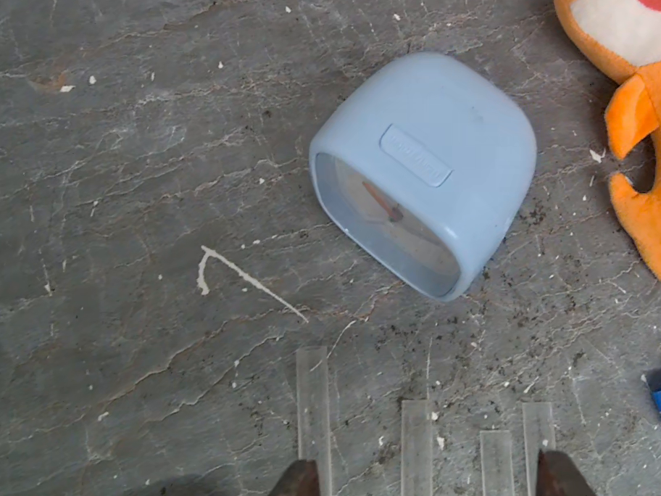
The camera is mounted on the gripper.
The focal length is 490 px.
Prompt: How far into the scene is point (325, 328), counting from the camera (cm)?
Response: That's 26.8 cm.

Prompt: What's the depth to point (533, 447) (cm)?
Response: 23.7 cm, roughly.

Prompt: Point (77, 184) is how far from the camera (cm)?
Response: 30.2 cm or so.

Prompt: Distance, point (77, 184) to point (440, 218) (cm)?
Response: 21.5 cm

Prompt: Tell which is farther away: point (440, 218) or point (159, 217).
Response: It would be point (159, 217).

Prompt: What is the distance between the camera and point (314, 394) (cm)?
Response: Roughly 25.9 cm from the viewpoint.

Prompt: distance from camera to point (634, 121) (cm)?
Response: Close to 26.1 cm.

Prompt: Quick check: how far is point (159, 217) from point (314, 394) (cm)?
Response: About 12.5 cm, straight-line.

